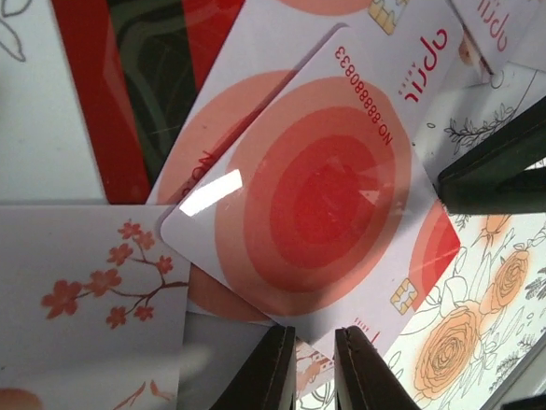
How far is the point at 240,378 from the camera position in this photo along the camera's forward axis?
67 mm

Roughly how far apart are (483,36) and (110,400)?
0.397 feet

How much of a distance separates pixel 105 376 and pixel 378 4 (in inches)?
3.53

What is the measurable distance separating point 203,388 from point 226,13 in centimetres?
7.5

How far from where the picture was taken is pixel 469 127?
112 millimetres

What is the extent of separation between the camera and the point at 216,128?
0.072 m

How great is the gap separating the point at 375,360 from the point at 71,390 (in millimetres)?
54

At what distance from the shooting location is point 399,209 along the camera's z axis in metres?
0.105

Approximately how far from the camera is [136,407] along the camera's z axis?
8.2 centimetres

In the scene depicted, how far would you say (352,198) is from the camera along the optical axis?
95 mm

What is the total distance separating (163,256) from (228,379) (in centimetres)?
3.6

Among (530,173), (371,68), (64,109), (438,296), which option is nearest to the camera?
(64,109)

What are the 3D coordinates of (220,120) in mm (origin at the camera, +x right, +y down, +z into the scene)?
(-9, -15, 72)

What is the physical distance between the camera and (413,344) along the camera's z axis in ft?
0.432

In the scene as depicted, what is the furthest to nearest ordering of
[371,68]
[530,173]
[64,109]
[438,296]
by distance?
[438,296], [530,173], [371,68], [64,109]

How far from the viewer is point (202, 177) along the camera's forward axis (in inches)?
2.90

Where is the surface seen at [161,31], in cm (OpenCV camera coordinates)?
(-1.7, -2.7, 6.3)

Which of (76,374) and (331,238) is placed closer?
(76,374)

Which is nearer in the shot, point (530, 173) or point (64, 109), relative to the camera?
point (64, 109)

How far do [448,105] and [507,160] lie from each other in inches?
0.82

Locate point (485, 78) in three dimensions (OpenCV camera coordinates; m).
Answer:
(0.060, -0.036, 0.109)

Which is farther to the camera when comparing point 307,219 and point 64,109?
point 307,219

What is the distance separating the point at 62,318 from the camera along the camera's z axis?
0.226 feet
